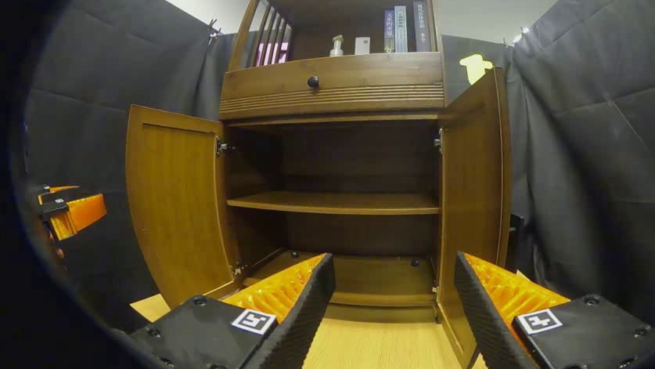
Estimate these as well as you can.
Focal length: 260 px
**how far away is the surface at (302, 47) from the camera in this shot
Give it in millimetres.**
896 millimetres.

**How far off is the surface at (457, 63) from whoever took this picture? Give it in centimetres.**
121.7 centimetres.

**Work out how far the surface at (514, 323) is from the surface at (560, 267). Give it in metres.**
1.161 metres.

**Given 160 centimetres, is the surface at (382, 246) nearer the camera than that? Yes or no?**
Yes.

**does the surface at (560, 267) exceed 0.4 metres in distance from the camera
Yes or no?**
Yes.

